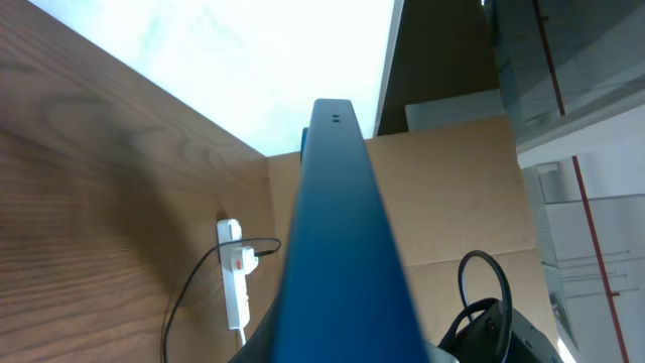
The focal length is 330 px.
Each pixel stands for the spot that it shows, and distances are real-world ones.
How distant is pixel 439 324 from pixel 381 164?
49.3cm

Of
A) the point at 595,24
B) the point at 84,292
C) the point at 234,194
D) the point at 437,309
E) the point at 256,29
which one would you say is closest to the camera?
the point at 84,292

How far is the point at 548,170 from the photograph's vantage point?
2.863m

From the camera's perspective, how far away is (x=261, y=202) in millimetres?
958

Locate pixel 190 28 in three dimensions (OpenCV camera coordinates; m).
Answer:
(-0.159, -0.181, 0.384)

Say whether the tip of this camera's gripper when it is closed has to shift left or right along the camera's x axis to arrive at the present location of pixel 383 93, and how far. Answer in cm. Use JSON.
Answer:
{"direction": "right", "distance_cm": 12.5}

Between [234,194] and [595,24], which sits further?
[595,24]

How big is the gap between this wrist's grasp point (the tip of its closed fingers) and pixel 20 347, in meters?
0.295

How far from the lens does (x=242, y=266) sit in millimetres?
601

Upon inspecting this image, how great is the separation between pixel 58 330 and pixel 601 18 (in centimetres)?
346.7

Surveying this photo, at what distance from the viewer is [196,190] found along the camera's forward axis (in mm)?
574

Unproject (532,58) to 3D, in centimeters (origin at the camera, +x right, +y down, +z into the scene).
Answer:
(175.0, -103.6, 273.7)

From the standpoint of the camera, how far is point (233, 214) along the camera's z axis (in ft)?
2.392

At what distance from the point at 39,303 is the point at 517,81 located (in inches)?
128.29

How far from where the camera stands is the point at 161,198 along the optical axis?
46.6 centimetres

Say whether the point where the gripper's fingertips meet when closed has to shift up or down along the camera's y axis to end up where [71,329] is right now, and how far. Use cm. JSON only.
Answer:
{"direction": "down", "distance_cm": 9.9}

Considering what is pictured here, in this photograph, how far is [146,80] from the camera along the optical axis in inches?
18.65

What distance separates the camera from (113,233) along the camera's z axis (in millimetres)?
361

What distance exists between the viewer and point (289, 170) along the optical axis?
107.1 centimetres

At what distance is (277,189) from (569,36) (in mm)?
2894

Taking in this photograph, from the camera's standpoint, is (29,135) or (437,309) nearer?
(29,135)

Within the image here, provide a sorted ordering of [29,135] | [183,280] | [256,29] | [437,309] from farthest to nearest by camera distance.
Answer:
[437,309] > [183,280] > [256,29] > [29,135]

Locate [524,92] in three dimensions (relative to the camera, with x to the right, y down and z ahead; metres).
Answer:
(1.686, -0.757, 2.748)

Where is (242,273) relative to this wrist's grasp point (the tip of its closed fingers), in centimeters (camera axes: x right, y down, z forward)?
(-15.3, 13.7, 51.1)

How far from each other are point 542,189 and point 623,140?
0.690 meters

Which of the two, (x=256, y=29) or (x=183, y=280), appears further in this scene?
(x=183, y=280)

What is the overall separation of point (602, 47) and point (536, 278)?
249.3 cm
